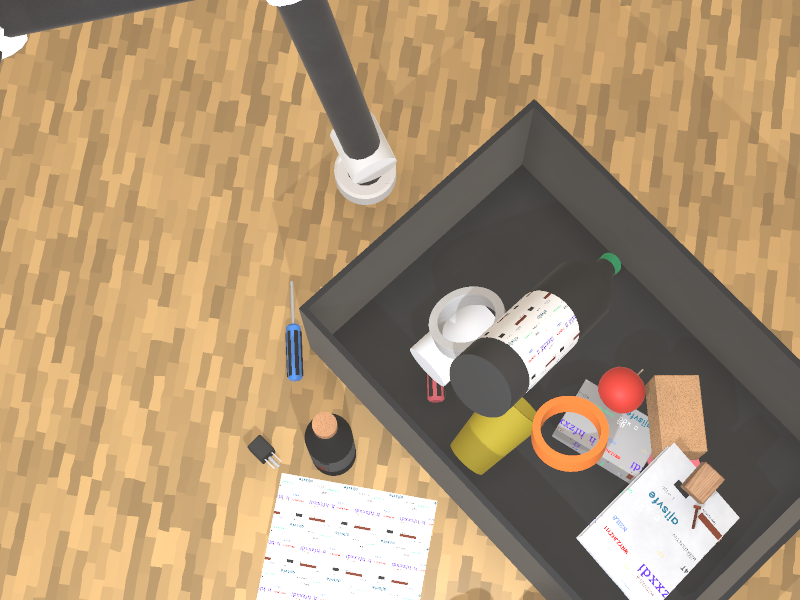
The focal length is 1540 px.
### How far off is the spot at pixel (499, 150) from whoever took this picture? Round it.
7 ft

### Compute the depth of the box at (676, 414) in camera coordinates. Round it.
6 ft

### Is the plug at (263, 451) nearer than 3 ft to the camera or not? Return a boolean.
false

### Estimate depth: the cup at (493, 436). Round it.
6 ft

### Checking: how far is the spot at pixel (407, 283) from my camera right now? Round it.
7 ft

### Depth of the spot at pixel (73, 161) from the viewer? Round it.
7 ft

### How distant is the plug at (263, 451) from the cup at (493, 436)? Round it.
1 ft

